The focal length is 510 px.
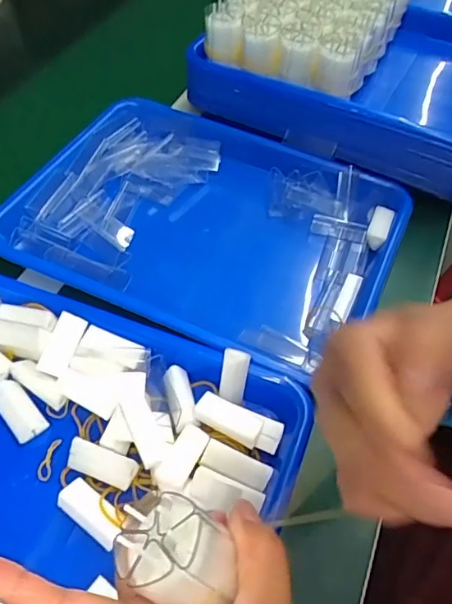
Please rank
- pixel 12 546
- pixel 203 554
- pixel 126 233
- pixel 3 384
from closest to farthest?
pixel 203 554, pixel 12 546, pixel 3 384, pixel 126 233

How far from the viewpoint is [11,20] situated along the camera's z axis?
1.49m

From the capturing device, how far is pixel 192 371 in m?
0.38

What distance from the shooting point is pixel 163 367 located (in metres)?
0.38

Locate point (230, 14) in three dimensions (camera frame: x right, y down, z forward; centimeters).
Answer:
(0.4, -28.5, 50.4)

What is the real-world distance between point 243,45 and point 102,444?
40.2cm

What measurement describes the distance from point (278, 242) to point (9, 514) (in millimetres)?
309

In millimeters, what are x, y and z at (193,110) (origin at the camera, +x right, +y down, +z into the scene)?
(-36, -209, 556)

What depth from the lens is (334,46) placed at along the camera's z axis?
1.565ft

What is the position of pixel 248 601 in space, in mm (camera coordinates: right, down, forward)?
(9, 115, 194)

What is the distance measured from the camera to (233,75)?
52.3 centimetres

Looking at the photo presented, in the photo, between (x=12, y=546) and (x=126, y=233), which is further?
(x=126, y=233)

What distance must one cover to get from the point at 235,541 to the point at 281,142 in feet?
1.37

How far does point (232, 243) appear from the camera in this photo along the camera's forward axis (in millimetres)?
478

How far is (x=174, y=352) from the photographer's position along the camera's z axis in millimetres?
378

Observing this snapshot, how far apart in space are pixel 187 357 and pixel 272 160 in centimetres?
25.5

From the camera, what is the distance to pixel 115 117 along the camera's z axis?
0.55 metres

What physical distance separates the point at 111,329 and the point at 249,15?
35.2 cm

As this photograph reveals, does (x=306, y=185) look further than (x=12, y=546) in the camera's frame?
Yes

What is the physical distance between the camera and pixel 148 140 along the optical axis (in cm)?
54.1

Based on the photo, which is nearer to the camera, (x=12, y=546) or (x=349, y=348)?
(x=349, y=348)

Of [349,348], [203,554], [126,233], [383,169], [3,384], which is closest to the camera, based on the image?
[203,554]

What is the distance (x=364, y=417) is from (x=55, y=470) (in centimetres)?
22.6
